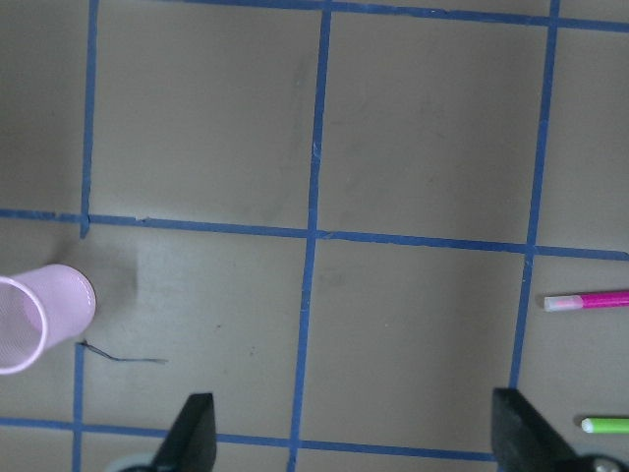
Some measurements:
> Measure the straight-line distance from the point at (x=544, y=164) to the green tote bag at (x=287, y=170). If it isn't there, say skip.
skip
